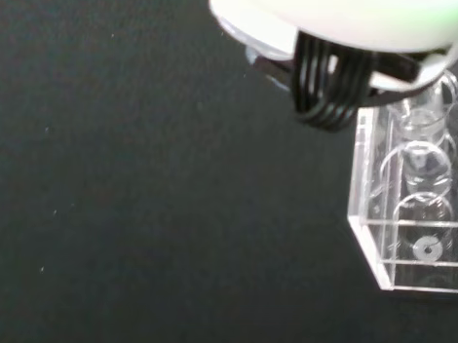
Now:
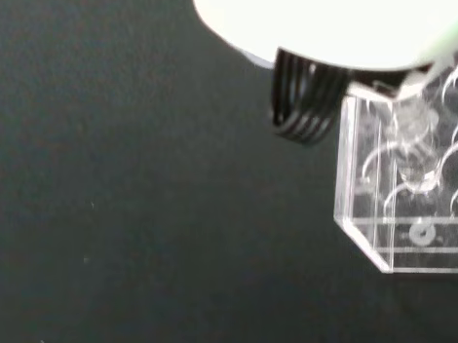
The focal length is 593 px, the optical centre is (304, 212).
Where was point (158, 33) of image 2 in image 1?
[142, 38]
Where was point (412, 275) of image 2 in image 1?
[413, 293]
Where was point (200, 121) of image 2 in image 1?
[183, 128]
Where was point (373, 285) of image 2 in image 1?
[370, 306]
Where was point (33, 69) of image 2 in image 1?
[1, 70]
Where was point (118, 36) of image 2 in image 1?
[98, 39]
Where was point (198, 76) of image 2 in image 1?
[183, 82]
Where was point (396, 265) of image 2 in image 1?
[396, 282]
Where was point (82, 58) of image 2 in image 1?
[56, 60]
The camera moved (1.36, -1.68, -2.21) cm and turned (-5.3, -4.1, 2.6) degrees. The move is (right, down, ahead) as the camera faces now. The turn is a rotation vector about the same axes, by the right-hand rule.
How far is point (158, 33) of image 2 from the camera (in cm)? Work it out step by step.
Same point in image 1: (142, 38)
Lens distortion: small
Corrected for the turn = (142, 38) rotated by (5.3, 4.1, -2.6) degrees = (173, -13)
Shift in y = -13 - 33 = -46 px
Pixels from centre = -13 - 212 = -225 px
Depth = (focal length * move down - pixels from centre * move ahead) / shift = (593 * (-1.68) - (-225) * (-2.21)) / (-46) = (-996.24 - 497.25) / (-46) = -1493.49 / (-46) = 32.5 cm
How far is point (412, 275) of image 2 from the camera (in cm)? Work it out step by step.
Same point in image 1: (413, 293)
Lens distortion: small
Corrected for the turn = (413, 293) rotated by (5.3, 4.1, -2.6) degrees = (459, 232)
Shift in x = 459 - 412 = 47 px
Pixels from centre = 459 - 304 = 155 px
Depth = (focal length * move right - pixels from centre * move ahead) / shift = (593 * 1.36 - 155 * (-2.21)) / 47 = (806.48 - (-342.55)) / 47 = 1149.03 / 47 = 24.4 cm
